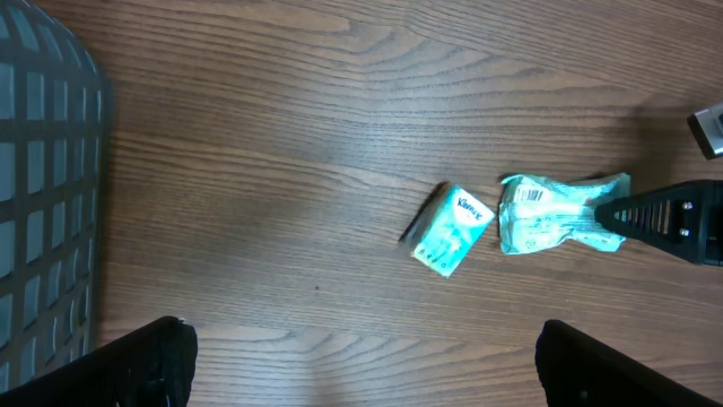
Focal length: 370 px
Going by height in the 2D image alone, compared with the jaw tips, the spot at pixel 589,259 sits higher.
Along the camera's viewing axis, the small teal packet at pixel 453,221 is 324 mm out.
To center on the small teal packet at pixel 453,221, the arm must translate right.
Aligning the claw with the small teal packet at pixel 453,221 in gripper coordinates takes 80 mm to the right and 83 mm down.
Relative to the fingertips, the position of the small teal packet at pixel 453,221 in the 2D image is higher.
